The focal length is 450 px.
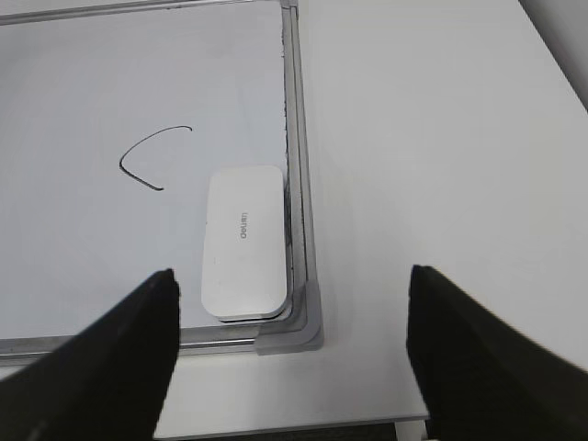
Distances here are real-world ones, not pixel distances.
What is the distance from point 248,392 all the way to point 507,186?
0.268 metres

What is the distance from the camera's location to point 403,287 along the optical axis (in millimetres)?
341

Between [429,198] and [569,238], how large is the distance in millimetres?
108

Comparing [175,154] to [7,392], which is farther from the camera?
[175,154]

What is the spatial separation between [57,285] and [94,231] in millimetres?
51

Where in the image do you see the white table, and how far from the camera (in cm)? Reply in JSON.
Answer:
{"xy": [432, 138], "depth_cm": 42.4}

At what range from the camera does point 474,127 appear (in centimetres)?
42.8

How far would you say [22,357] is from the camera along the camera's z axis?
32.4cm

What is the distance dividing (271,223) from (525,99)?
0.288m

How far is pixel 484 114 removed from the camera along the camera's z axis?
0.436m

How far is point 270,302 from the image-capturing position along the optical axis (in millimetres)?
306

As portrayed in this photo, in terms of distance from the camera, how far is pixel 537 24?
52.3 cm

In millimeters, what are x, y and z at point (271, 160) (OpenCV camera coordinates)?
(-23, -40, 417)

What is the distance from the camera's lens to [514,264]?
344 millimetres

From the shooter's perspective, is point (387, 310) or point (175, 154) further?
point (175, 154)

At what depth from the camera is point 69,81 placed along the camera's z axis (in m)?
0.506

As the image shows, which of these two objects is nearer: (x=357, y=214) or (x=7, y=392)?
(x=7, y=392)

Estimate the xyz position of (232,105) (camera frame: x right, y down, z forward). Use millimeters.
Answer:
(-65, -102, 465)
